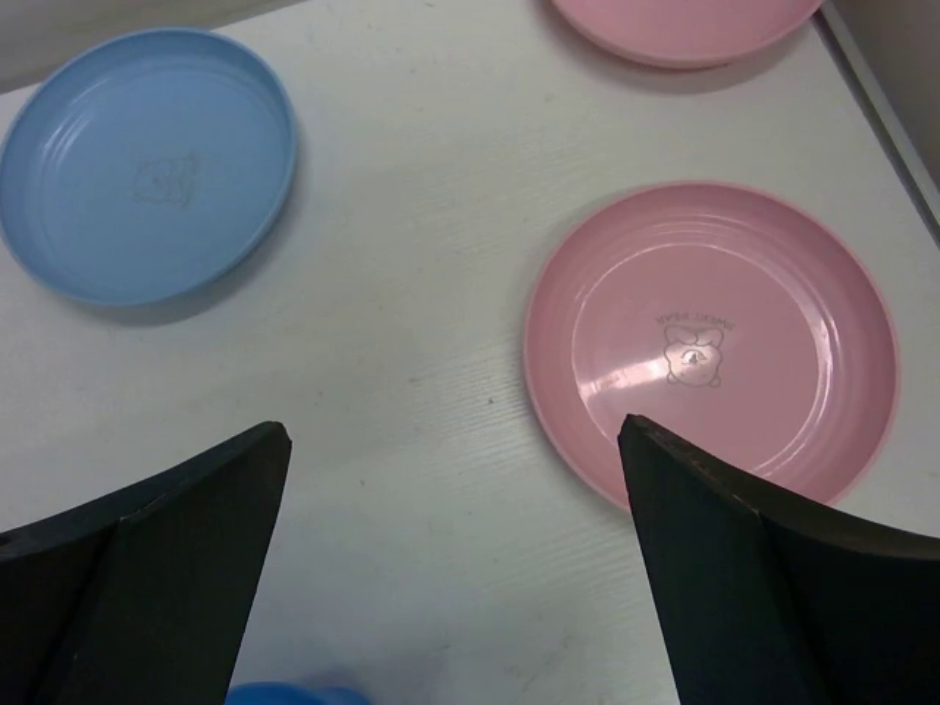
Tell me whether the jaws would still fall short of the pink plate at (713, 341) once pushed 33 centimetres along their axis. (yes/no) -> No.
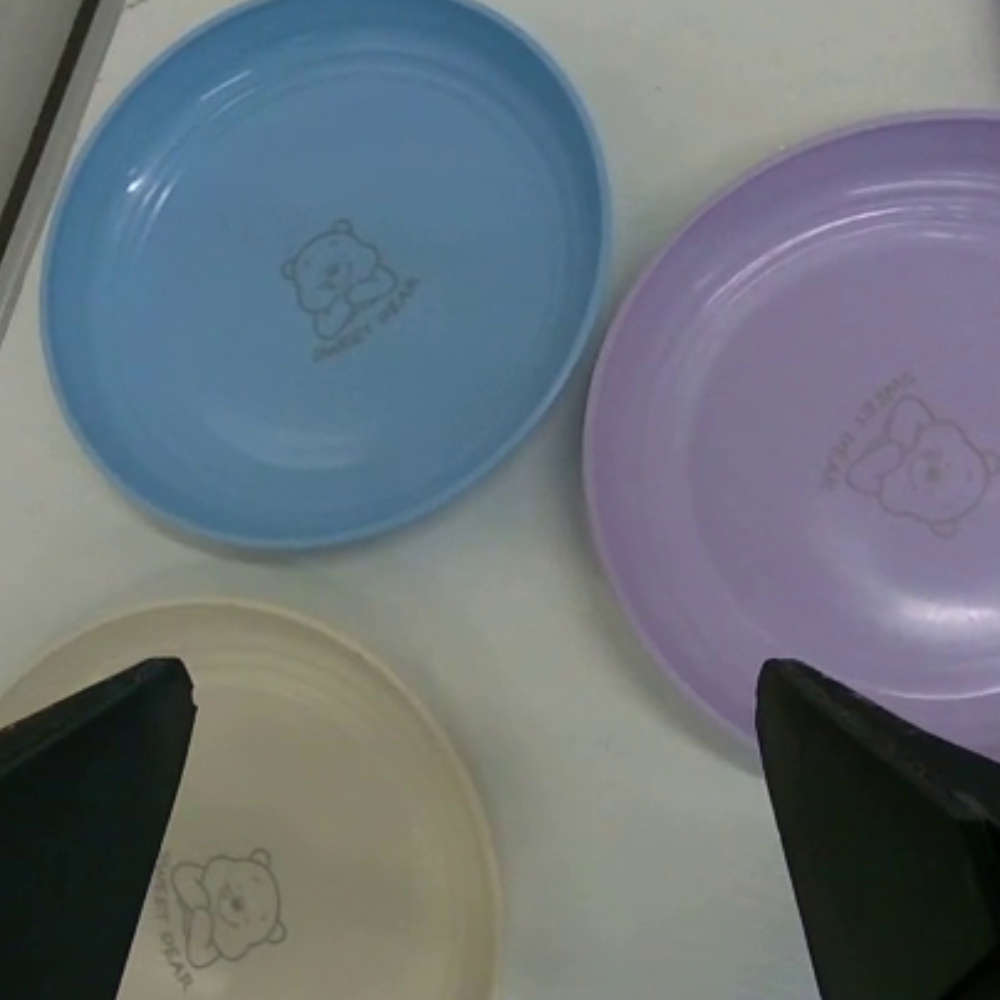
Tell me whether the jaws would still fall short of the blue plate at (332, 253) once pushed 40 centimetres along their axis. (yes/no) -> No.
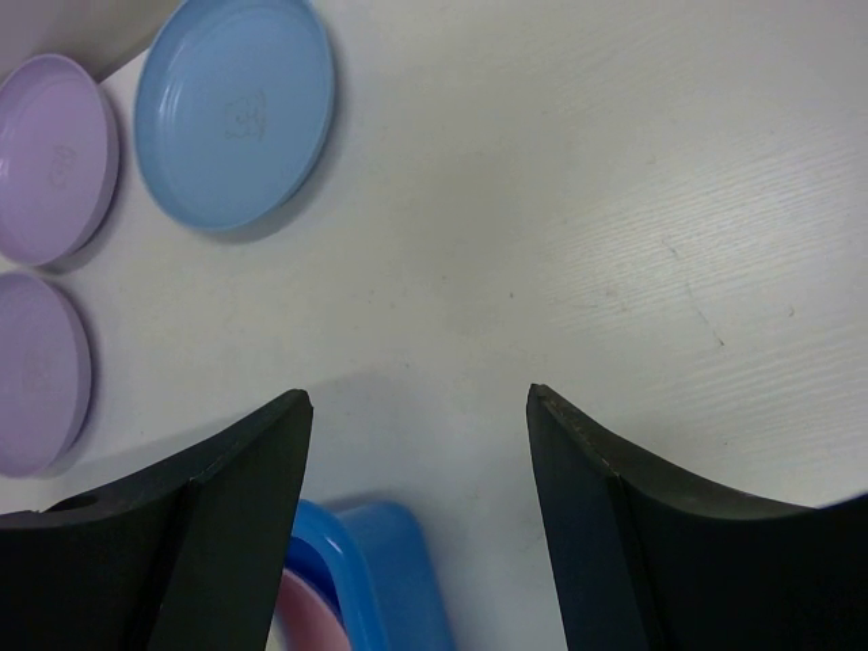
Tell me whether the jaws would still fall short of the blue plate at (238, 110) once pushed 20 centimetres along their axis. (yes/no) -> Yes.
